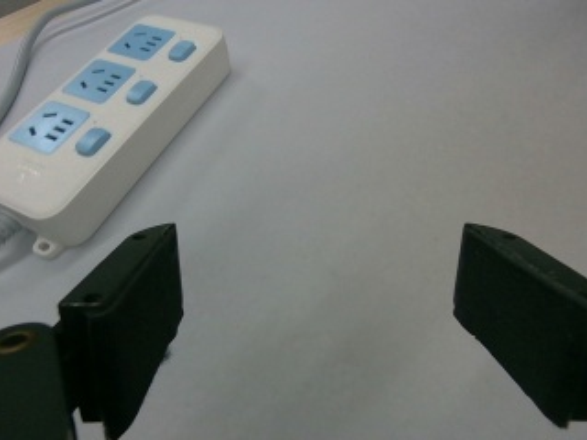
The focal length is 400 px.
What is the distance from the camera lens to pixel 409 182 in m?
0.22

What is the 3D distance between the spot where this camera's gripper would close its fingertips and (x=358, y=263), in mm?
85

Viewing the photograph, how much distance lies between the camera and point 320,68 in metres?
0.28

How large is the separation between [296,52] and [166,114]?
117mm

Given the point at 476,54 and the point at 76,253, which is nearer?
the point at 76,253

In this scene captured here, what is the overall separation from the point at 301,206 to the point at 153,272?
138mm

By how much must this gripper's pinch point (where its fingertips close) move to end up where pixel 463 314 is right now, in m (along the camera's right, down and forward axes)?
(0.033, 0.015, -0.017)

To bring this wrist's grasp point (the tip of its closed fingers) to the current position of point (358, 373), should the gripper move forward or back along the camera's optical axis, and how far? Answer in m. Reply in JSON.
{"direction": "forward", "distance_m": 0.052}

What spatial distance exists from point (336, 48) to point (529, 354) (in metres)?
0.27

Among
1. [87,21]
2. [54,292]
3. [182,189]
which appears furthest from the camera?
[87,21]

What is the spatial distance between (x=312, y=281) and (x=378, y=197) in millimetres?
61

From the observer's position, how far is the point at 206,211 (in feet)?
0.71

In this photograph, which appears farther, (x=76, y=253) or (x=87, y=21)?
(x=87, y=21)

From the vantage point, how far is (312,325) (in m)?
0.18

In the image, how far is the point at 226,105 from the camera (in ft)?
0.87

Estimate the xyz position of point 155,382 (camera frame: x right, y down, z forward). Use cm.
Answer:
(-5.9, 6.9, 16.8)

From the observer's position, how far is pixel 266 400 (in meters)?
0.16

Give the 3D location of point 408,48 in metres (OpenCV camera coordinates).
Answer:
(0.083, -0.124, 0.289)

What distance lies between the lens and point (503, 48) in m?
0.28

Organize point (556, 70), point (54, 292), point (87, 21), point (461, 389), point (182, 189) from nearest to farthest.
point (461, 389)
point (54, 292)
point (182, 189)
point (556, 70)
point (87, 21)

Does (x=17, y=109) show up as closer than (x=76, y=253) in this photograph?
No

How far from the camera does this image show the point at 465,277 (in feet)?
0.31

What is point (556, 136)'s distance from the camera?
233mm

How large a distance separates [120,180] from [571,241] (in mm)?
232

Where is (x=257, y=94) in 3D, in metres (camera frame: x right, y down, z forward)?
(-0.024, -0.085, 0.270)

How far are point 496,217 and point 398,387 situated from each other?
0.10m

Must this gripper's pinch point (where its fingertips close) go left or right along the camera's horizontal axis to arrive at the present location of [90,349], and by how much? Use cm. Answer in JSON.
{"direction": "left", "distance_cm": 4.2}
